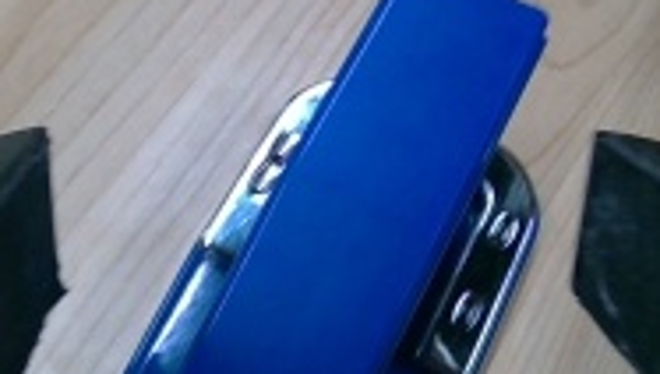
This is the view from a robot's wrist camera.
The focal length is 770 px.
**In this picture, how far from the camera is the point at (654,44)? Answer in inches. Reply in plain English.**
From where the picture was taken, the point at (654,44) is about 7.4 inches away.

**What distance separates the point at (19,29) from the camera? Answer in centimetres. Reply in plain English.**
In this image, the depth of the point at (19,29) is roughly 17.7 centimetres.

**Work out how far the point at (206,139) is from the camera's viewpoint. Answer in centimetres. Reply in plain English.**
In this image, the depth of the point at (206,139) is roughly 16.8 centimetres.

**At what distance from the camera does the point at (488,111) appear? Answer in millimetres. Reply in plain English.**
Seen from the camera, the point at (488,111) lies at a depth of 119 millimetres.

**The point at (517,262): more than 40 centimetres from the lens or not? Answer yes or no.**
No.

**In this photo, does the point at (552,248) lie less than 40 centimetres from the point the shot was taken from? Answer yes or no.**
Yes.

